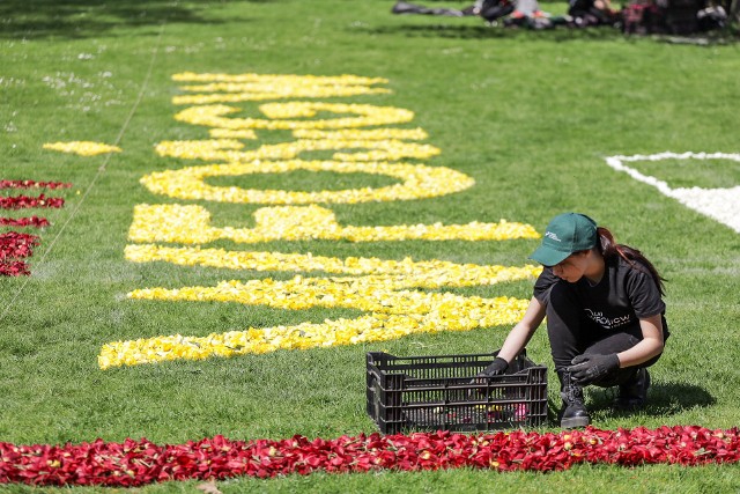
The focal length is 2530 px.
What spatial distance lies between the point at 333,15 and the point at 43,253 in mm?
46721

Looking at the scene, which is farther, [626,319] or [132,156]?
[132,156]

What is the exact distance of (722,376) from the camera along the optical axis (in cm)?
1848

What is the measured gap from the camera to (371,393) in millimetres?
16234

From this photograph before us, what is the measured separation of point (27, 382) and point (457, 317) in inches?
188

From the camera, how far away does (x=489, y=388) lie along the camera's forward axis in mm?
15656

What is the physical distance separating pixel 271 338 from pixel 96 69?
108 feet

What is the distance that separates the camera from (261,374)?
18453mm

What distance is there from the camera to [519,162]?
38.7 metres

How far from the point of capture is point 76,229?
29.2m

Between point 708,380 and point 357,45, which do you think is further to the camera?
point 357,45

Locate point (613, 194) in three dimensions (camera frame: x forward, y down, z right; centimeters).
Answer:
(3394, -70, 327)

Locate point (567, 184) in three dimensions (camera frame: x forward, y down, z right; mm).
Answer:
(35219, -869, 2744)

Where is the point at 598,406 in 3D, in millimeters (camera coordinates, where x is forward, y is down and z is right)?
(17125, 1080, 1546)

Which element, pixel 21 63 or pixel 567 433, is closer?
pixel 567 433

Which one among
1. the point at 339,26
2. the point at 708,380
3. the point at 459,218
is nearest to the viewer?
the point at 708,380

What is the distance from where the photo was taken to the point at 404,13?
73.1 metres

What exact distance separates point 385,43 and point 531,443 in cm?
4693

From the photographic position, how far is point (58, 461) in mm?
13797

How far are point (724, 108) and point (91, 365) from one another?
2979cm

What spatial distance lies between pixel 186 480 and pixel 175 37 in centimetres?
4924

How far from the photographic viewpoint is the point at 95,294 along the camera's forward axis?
23.4 m

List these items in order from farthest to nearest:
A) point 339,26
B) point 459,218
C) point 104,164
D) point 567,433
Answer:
1. point 339,26
2. point 104,164
3. point 459,218
4. point 567,433
